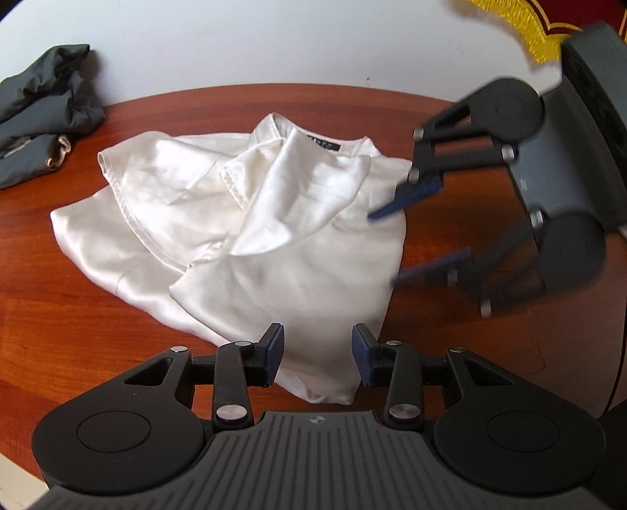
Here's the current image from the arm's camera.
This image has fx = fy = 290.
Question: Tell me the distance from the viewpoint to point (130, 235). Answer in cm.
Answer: about 27.3 cm

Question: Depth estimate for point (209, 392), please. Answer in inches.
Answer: about 7.8 in

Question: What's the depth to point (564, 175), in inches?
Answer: about 5.1 in

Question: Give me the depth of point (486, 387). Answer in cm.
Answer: about 6.6 cm

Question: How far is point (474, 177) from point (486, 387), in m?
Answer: about 0.410 m

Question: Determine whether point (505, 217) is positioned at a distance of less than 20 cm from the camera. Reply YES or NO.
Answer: NO

